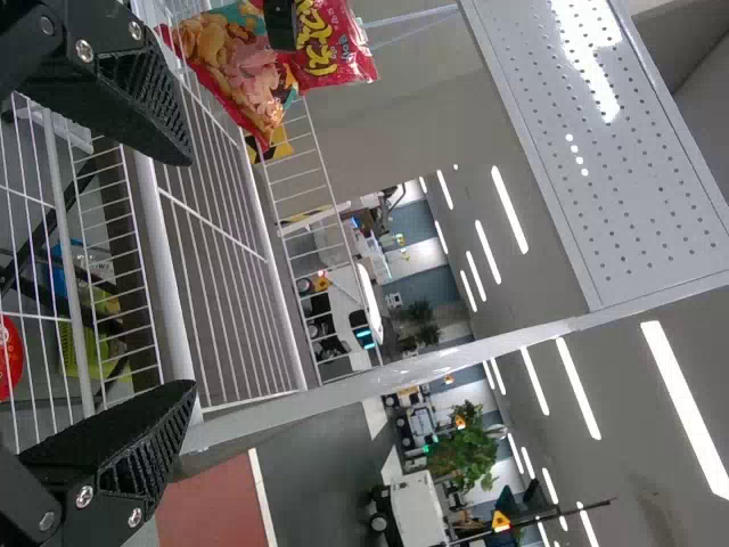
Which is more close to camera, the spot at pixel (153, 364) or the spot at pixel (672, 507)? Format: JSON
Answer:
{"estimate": "spot at pixel (153, 364)"}
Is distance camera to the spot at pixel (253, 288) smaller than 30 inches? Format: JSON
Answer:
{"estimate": true}
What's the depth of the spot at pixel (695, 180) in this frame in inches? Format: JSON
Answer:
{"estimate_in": 20.5}
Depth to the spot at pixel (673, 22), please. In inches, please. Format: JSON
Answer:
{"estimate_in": 68.3}
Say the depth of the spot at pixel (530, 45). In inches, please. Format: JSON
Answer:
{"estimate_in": 22.8}
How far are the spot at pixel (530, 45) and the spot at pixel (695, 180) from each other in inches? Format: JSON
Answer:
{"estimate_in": 10.3}
